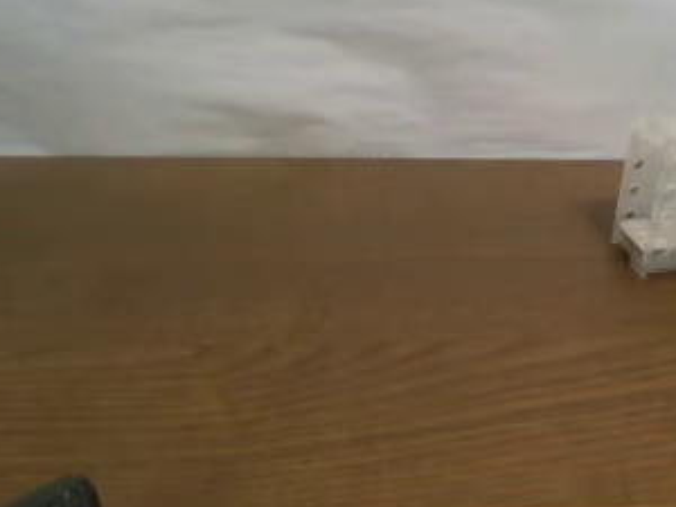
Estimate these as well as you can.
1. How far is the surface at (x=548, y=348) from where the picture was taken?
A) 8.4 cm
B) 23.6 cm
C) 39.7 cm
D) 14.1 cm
C)
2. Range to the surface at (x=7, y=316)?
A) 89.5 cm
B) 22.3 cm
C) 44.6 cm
C)
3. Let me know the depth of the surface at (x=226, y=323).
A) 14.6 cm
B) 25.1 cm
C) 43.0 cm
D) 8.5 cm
C)
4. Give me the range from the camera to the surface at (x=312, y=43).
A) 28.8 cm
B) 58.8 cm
B)
